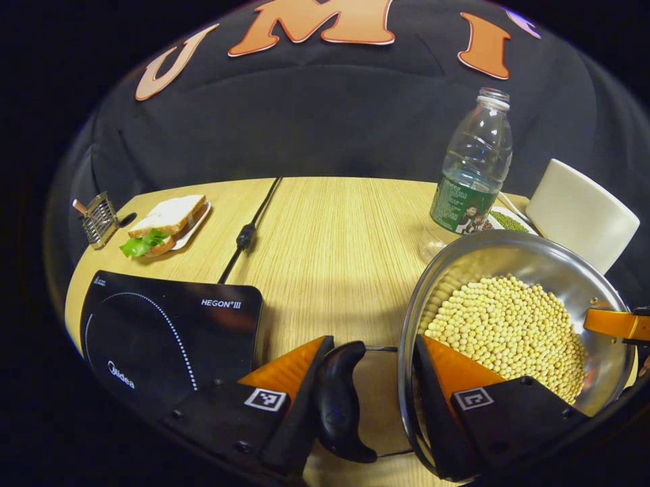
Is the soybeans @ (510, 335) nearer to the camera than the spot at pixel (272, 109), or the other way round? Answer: soybeans @ (510, 335)
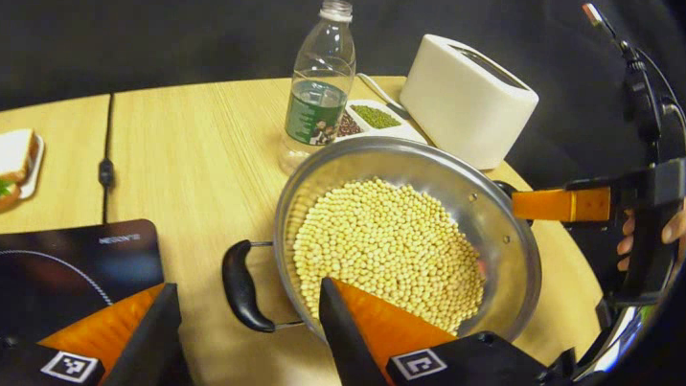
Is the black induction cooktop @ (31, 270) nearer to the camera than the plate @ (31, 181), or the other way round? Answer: black induction cooktop
